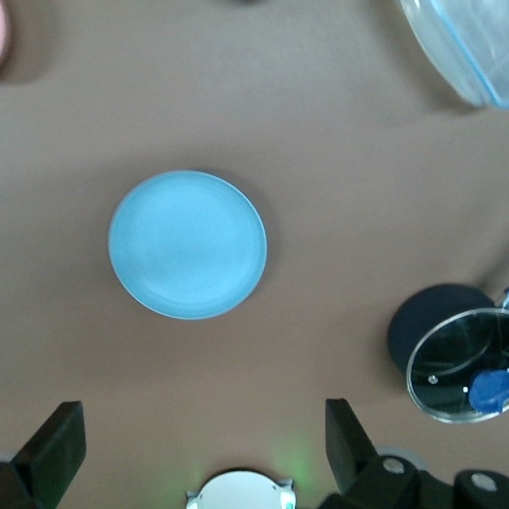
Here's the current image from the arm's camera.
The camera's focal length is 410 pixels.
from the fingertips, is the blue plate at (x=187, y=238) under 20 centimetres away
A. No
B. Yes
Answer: A
